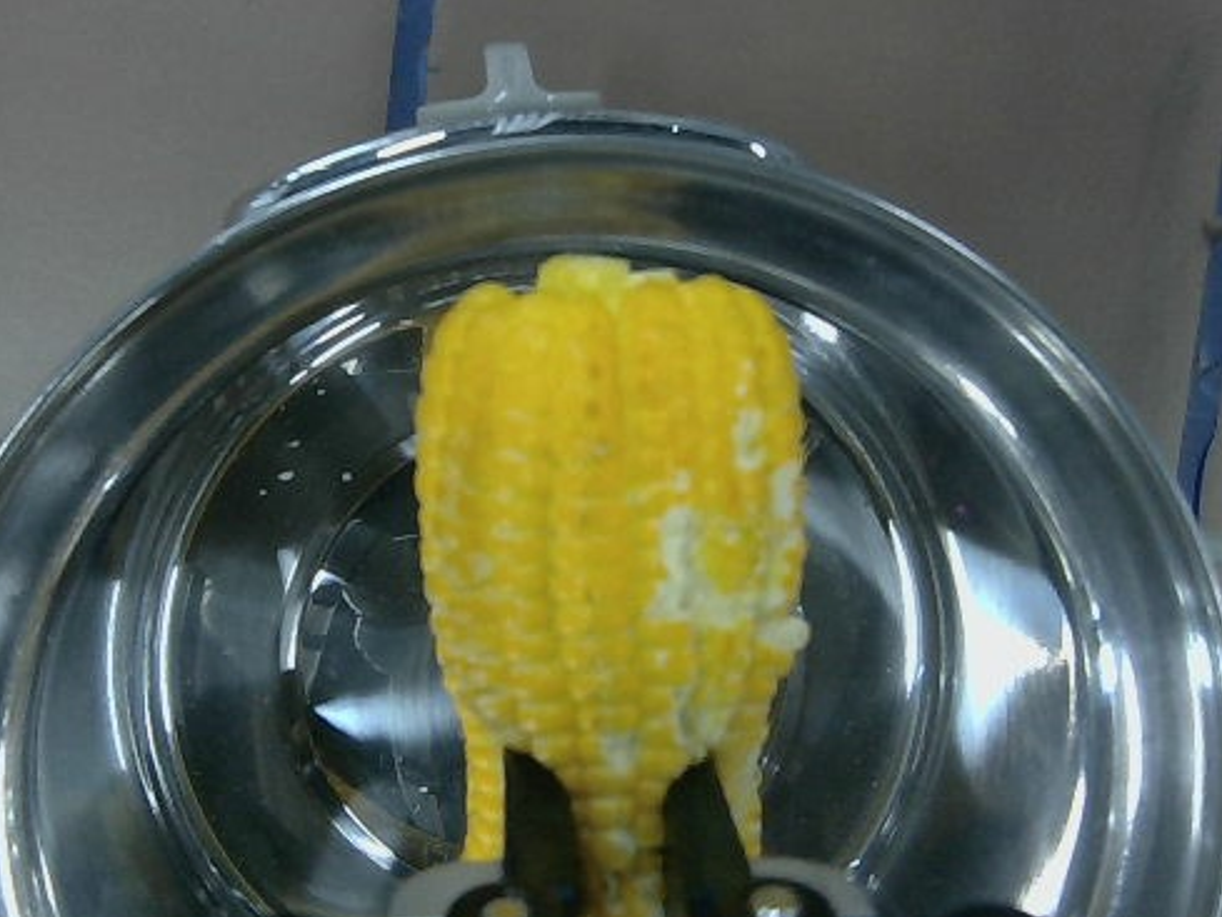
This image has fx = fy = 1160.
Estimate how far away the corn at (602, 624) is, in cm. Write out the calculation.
True size ≈ 4.9 cm
Opposite edges: (434, 629), (801, 620)
Size in pixels = √((801 - 434)² + (629 - 620)²) = 367 px
Depth = focal length · true size / size in pixels = 1160 · 4.9 / 367 = 15.5 cm
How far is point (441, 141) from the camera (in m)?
0.195
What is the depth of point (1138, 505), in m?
0.205
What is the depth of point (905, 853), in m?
0.277
